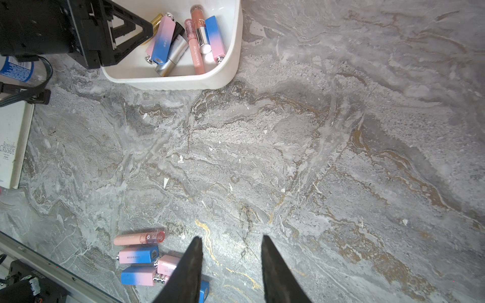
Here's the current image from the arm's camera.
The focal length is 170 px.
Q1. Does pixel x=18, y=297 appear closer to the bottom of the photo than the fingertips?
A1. yes

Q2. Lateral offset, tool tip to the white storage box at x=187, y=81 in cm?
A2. left: 6.7

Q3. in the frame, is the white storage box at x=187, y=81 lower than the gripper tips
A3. no

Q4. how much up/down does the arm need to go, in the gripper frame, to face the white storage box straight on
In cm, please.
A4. up: 6.0

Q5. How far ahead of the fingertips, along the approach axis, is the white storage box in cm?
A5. 19.8

